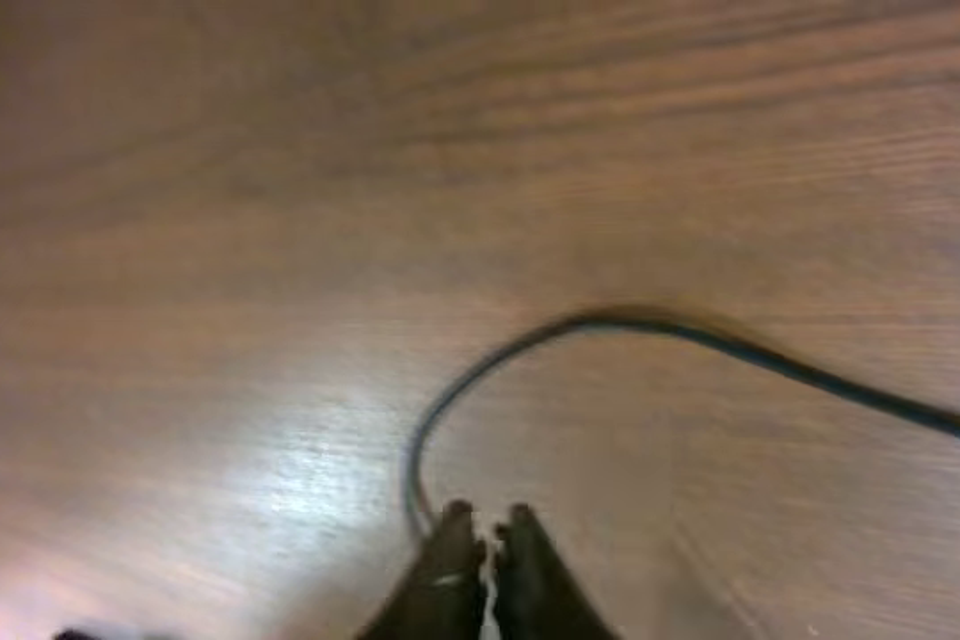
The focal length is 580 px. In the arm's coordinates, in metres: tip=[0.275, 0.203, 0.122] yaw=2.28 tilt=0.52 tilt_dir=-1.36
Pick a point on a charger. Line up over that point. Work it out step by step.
Charger: at (644, 329)
Spot straight below the gripper: (658, 355)
Offset right in the picture ≈ -0.005 m
Offset up in the picture ≈ 0.010 m
Picture right, in the arm's axes = (cos(yaw), sin(yaw)) = (cos(2.28), sin(2.28)) = (-0.651, 0.759)
Picture up, in the arm's axes = (-sin(yaw), cos(yaw)) = (-0.759, -0.651)
Move = offset right × picture right + offset up × picture up = -0.005 × (-0.651, 0.759) + 0.010 × (-0.759, -0.651) = (-0.004, -0.010) m
Goal = tip + move = (0.275, 0.203) + (-0.004, -0.010) = (0.271, 0.193) m
Distance to move = √((-0.004)² + (-0.010)²) = 0.011 m
Lined up before the move (within 0.02 m)? 0.011 < 0.02, so yes
